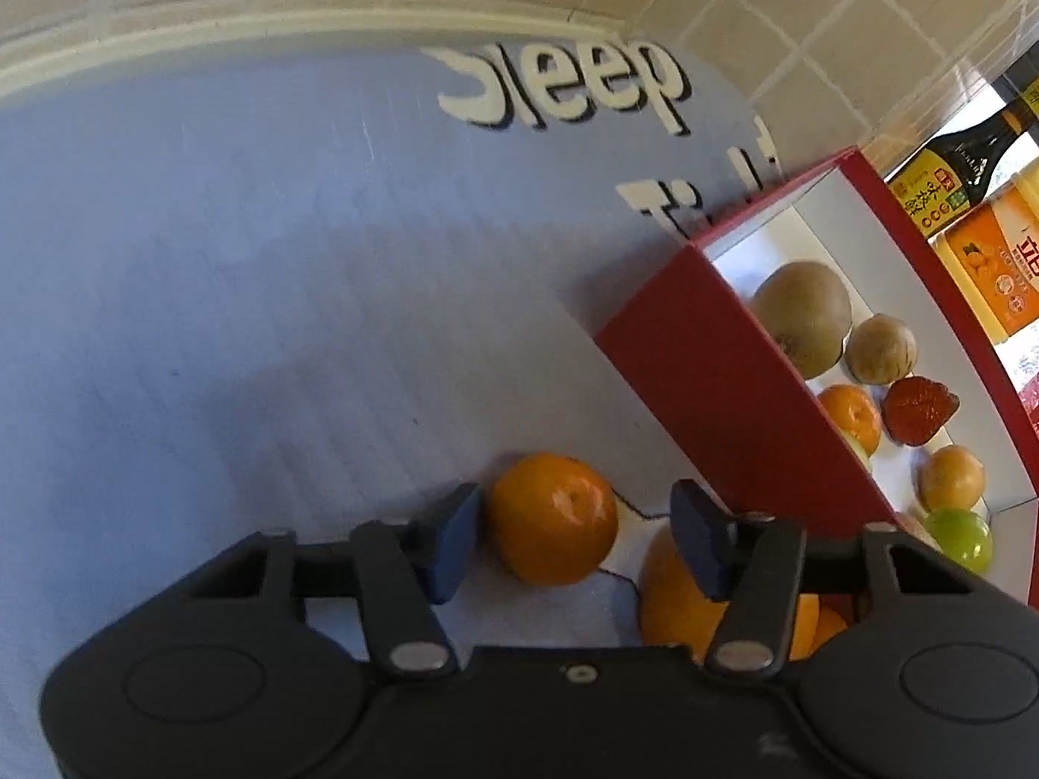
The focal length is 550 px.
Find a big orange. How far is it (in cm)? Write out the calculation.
Pixel: (551, 511)
Edges: (505, 472), (598, 565)
Size in the image = √((598 - 505)² + (565 - 472)²) = 132 px
True size ≈ 3.8 cm
Depth = focal length × true size / size in the image = 550 × 3.8 / 132 = 15.8 cm
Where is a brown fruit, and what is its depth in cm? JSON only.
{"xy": [882, 349], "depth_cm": 28.4}
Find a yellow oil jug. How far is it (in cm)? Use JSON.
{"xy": [1023, 251], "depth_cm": 44.1}
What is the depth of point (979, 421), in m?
0.322
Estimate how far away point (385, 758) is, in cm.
4.2
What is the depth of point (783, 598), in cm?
7.0
